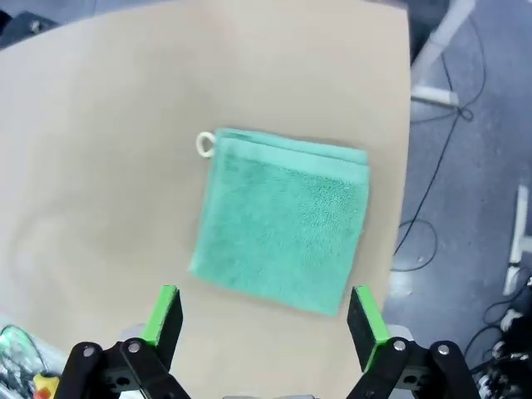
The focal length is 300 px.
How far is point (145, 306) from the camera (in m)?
0.37
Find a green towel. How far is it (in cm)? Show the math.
Position in the image: (285, 203)
Endpoints: (267, 298), (296, 140)
Apparent size = sqrt((296 - 267)**2 + (298 - 140)**2) = 161 px
Physical size ~ 17.3 cm
Distance = focal length * physical size / apparent size = 300 * 17.3 / 161 = 32.2 cm
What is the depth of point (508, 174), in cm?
106.4
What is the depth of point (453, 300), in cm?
112.4
